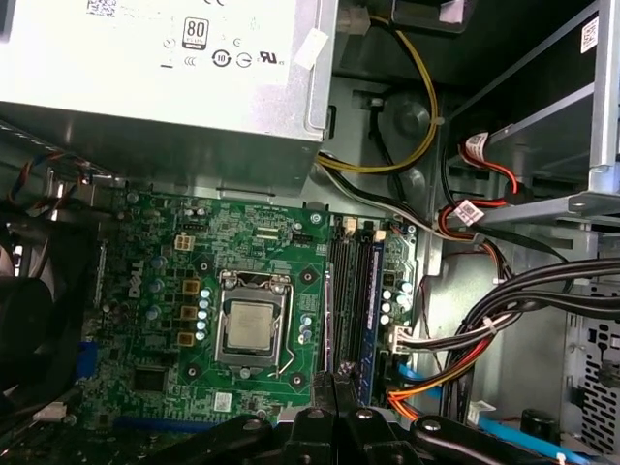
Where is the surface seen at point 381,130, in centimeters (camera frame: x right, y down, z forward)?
(5.6, -8.4, 30.1)

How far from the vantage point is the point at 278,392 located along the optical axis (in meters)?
0.28

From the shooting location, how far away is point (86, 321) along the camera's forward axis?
10.36 inches

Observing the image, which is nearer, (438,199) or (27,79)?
(27,79)

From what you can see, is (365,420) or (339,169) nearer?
(365,420)

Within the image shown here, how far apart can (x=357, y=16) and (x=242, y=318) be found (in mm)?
202

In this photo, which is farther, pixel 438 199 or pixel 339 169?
pixel 438 199

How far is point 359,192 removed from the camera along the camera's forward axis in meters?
0.28

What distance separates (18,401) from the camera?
0.17 metres

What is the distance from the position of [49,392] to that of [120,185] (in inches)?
5.56

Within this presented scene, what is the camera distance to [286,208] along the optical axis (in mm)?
282

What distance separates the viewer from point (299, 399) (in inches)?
10.88

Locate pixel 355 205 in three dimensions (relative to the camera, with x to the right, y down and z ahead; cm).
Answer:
(3.4, -2.4, 29.4)

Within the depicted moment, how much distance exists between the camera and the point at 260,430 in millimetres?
101

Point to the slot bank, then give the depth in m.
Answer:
(351,292), 0.277 m

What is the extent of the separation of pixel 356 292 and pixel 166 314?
5.40 inches

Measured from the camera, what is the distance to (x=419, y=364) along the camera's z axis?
29.2 centimetres

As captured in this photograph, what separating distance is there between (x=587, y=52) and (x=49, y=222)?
268 millimetres
